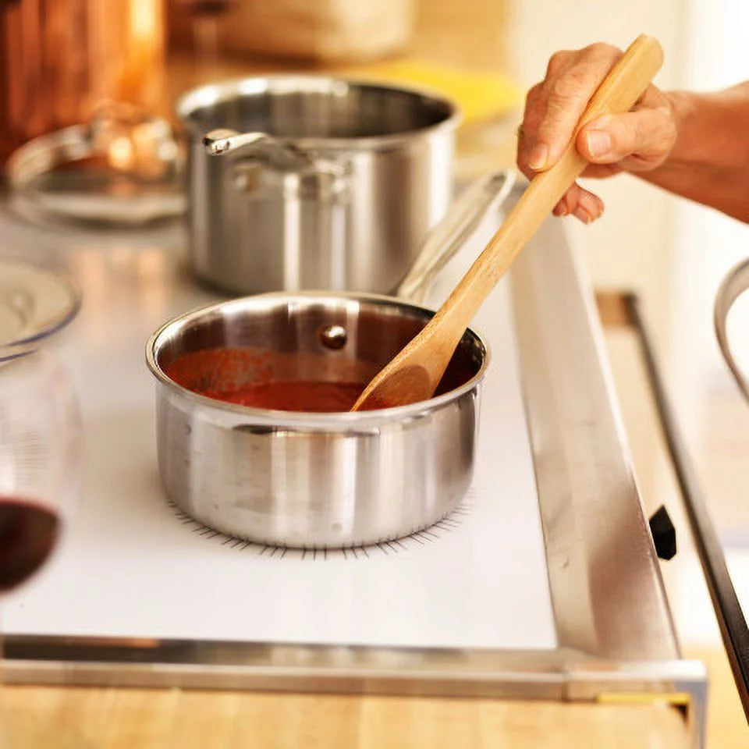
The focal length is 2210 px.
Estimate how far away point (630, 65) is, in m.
1.24
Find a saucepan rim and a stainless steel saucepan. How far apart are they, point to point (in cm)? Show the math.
Saucepan rim: pixel (307, 415), depth ≈ 107.6 cm
Stainless steel saucepan: pixel (321, 449), depth ≈ 108.2 cm
Gap across the image ≈ 1.8 cm
Depth gap = 108.2 - 107.6 = 0.6 cm
Total distance = √(gap across the image² + depth gap²) = √(1.8² + 0.6²) = 1.9 cm
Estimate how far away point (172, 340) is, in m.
1.19
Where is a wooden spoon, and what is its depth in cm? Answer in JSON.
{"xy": [505, 246], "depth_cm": 118.9}
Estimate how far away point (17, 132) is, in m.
1.73
